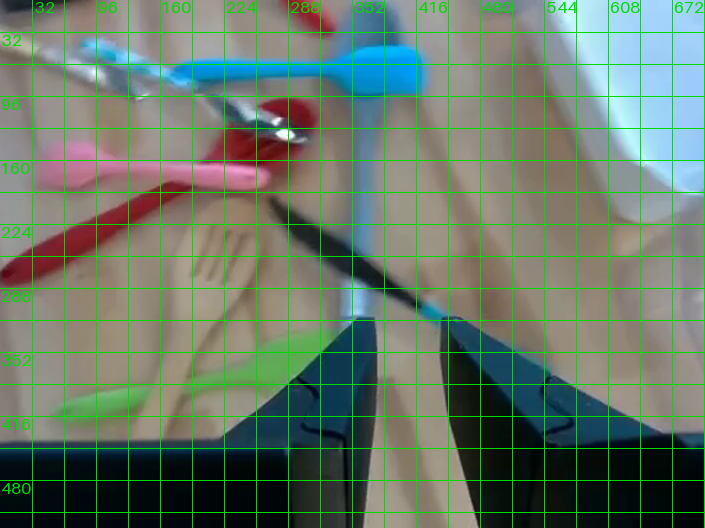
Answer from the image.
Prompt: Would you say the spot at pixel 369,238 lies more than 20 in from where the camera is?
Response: nope

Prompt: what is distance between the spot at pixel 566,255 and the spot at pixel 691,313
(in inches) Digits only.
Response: 3.5

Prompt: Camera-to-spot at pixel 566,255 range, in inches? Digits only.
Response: 12.9

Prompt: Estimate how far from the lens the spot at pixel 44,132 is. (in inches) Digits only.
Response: 15.8

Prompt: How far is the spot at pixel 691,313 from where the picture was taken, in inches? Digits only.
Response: 12.2

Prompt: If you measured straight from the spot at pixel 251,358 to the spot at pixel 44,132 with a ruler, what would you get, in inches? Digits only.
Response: 10.3

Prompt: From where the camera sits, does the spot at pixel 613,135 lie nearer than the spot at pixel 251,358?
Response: yep

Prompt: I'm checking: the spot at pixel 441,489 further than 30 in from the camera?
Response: nope

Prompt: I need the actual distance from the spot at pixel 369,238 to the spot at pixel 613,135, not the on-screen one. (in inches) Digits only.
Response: 6.7

